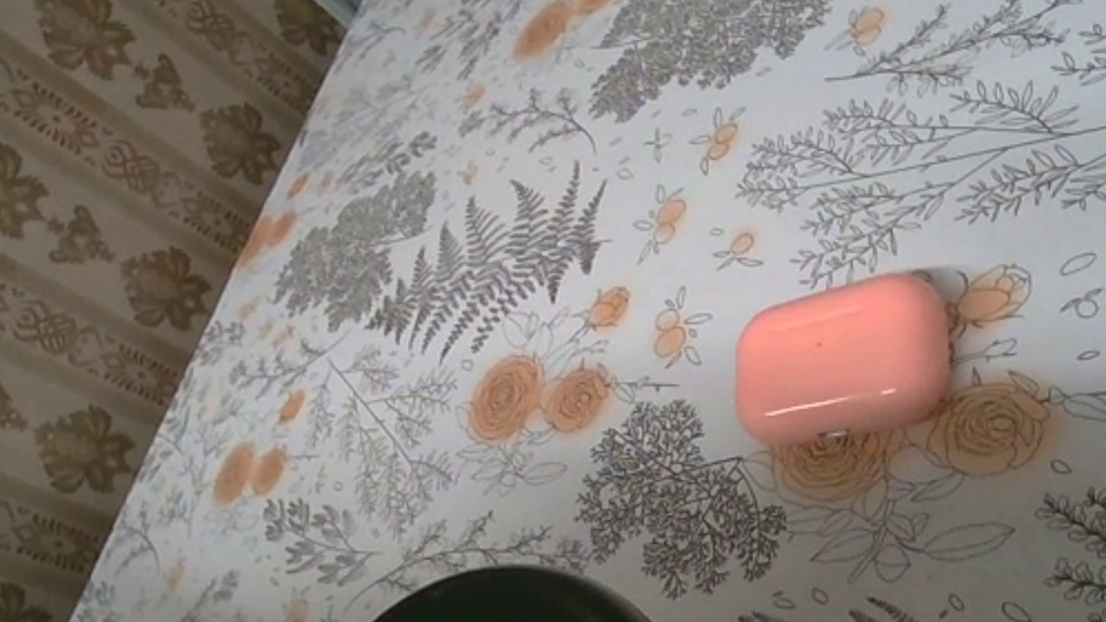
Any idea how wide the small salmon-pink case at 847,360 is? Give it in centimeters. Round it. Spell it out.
Four centimetres

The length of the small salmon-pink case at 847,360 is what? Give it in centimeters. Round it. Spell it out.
Six centimetres

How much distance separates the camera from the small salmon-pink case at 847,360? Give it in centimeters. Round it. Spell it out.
Twenty-three centimetres

